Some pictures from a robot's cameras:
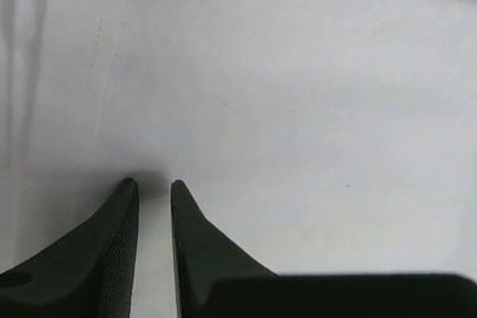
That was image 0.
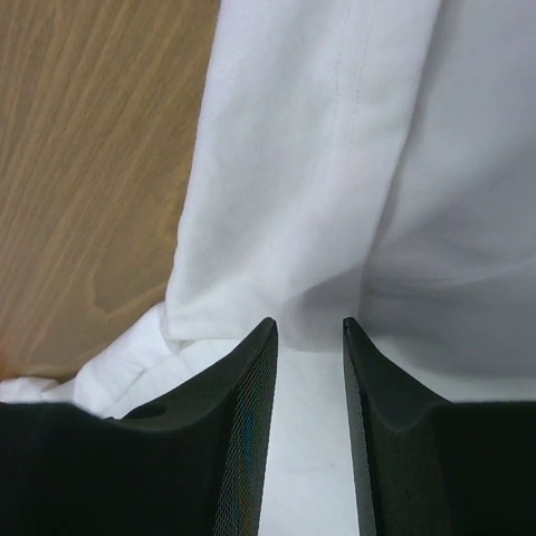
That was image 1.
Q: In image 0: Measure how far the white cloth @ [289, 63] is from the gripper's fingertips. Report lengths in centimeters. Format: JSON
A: {"answer_cm": 6.3}
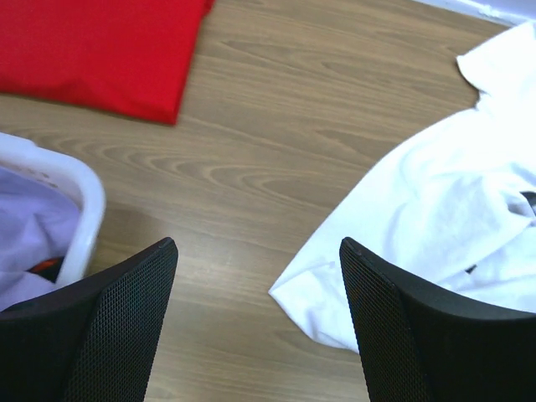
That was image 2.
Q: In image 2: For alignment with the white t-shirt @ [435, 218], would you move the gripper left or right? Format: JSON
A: {"answer": "right"}
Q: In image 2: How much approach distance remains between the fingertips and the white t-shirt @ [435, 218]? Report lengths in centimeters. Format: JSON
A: {"answer_cm": 13.9}
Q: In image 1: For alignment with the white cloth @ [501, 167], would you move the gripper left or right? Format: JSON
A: {"answer": "right"}
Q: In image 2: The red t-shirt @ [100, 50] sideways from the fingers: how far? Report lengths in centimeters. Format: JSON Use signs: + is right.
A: {"right_cm": -17.2}
